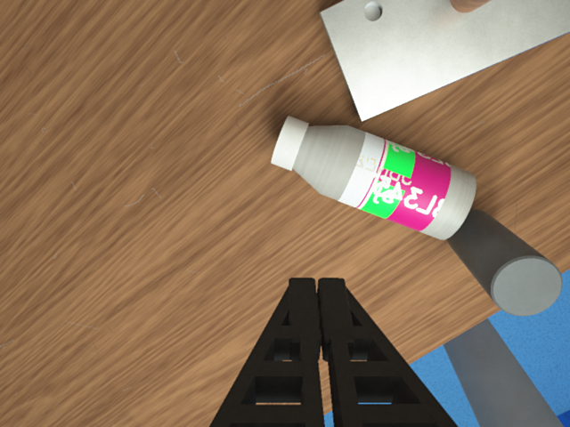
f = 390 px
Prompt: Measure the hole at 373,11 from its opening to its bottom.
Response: approximately 1.0cm

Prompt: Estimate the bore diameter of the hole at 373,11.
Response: approximately 1.0cm

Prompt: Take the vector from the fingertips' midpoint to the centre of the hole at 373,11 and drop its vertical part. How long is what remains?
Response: approximately 9.5cm

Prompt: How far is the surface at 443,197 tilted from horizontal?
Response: approximately 14 degrees

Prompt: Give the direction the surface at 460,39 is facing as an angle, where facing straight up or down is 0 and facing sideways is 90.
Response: approximately 0 degrees

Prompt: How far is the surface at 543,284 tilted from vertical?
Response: approximately 90 degrees

